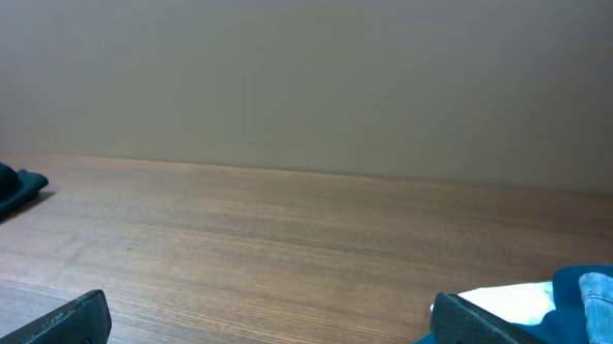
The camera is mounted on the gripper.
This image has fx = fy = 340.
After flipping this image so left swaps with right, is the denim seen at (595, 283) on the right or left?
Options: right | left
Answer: left
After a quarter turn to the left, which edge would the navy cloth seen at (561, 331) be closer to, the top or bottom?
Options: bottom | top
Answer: top
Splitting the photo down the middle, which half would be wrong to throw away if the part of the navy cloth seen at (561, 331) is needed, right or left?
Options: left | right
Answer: right
